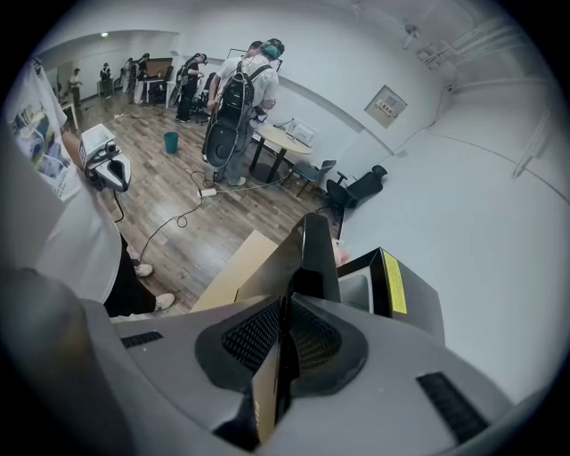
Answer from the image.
Measured from the camera, the point at (287, 222) is 1.86 metres away.
The estimated distance from the point at (289, 170) to the point at (175, 288) is 2.59 metres.
In this image, the depth of the point at (289, 170) is roughly 2.60 metres.
The point at (194, 146) has a depth from the camera of 1.86 metres.
Compared with the point at (245, 109), the point at (362, 171) is farther from the lens by 1.26 metres.
